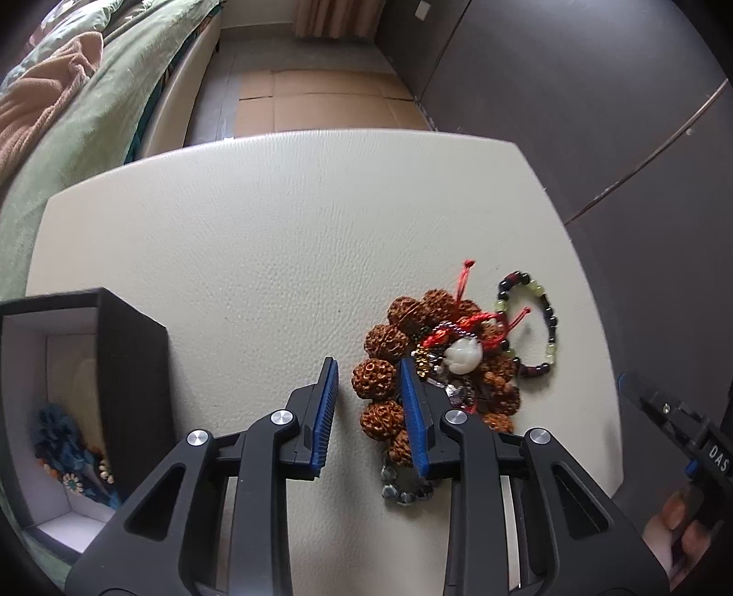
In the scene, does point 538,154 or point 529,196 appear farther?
point 538,154

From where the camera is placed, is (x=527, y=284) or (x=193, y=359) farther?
(x=527, y=284)

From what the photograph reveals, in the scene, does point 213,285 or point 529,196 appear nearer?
point 213,285

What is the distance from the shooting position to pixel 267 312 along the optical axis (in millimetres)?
130

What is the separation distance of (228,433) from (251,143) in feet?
0.577

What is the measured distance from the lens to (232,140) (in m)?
0.159

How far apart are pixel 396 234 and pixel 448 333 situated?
0.225 feet

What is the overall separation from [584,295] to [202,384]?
27.3cm

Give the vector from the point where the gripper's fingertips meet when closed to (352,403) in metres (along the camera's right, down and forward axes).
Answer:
(-0.007, 0.017, -0.004)

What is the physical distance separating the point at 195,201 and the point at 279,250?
0.064m

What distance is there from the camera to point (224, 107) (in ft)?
2.396

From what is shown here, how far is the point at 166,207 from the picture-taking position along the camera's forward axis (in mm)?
133

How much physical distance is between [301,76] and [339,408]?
1.218 m

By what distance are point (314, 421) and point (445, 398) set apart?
0.149ft

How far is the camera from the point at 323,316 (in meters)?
0.137

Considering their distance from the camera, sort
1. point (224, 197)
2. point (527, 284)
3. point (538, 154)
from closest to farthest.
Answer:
point (224, 197)
point (527, 284)
point (538, 154)

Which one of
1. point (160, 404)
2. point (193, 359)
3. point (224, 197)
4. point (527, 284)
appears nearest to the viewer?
point (160, 404)

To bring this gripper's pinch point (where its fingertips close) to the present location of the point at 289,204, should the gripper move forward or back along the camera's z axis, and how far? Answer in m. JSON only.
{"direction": "forward", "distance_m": 0.022}

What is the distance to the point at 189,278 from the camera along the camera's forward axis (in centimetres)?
12.5

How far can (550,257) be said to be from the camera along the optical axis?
0.189 metres

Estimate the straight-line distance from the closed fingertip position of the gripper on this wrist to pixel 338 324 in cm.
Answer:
2.5

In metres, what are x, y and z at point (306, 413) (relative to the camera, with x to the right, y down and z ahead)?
(-0.019, 0.038, 0.083)

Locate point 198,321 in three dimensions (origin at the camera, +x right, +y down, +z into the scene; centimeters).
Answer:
(-8.2, 1.3, 12.0)

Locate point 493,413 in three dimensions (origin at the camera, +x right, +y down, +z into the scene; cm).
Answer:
(6.2, 5.8, 12.0)

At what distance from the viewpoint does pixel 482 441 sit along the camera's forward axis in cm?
6.6

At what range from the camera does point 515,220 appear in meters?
0.192

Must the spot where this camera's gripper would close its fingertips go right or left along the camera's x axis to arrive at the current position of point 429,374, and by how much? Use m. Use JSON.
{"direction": "right", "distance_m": 0.028}
